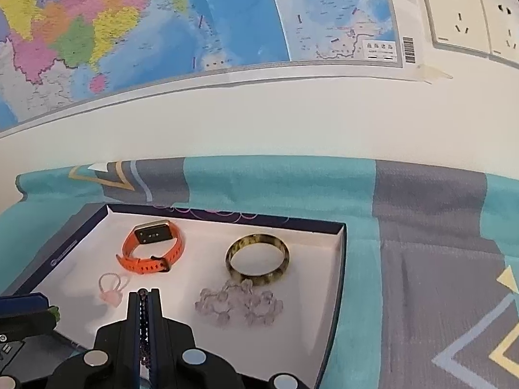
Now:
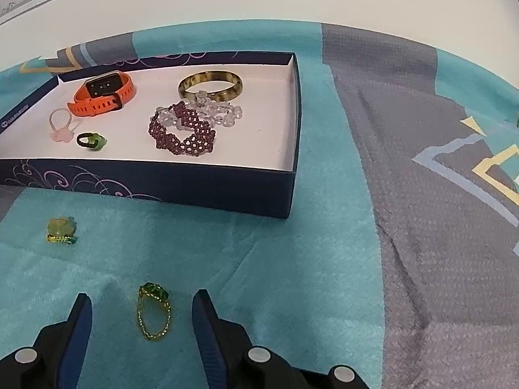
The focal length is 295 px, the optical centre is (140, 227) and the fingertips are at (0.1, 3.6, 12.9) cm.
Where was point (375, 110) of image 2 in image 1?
[412, 289]
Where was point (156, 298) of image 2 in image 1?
out of view
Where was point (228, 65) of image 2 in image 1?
[278, 229]
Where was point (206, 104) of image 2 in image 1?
[250, 292]
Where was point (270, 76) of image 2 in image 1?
[318, 243]
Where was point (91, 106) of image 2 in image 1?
[139, 266]
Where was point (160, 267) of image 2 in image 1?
out of view
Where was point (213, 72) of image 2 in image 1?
[262, 235]
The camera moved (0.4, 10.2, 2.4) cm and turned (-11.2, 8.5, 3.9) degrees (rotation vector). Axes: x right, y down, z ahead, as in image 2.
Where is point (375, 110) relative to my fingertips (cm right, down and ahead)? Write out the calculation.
Match in image 1: (412, 289)
Lens distortion: too large to triangulate
Estimated depth ≈ 17.5 cm
Right of the camera ≈ 19.9 cm
Down from the camera ≈ -9.9 cm
Offset = (right, down, depth) − fingertips = (19.9, -9.9, 17.5) − (0.1, 3.6, 12.9) = (19.8, -13.5, 4.6) cm
Between the fingers? no
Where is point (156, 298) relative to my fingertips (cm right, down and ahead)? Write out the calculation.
Match in image 1: out of view, so can't triangulate
Estimated depth ≈ 13.4 cm
Right of the camera = (x − centre x) × depth / focal length = (156 − 140) × 13.4 / 295 = 0.7 cm
Down from the camera = (y − centre y) × depth / focal length = (298 − 227) × 13.4 / 295 = 3.2 cm
Offset = (right, down, depth) − fingertips = (0.7, 3.2, 13.4) − (0.1, 3.6, 12.9) = (0.6, -0.4, 0.5) cm
Between the fingers? maybe
